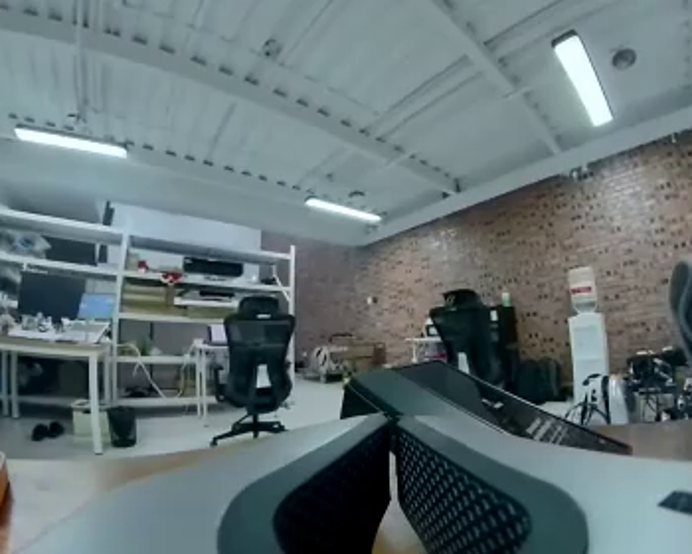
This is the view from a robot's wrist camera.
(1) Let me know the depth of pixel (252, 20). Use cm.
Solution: roughly 172 centimeters
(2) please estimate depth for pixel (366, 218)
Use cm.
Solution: roughly 475 centimeters
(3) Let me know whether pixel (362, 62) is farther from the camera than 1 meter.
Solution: yes
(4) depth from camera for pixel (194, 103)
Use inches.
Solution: roughly 100 inches
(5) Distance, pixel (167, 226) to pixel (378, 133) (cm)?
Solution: roughly 349 centimeters
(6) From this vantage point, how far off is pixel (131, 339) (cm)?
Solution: roughly 300 centimeters
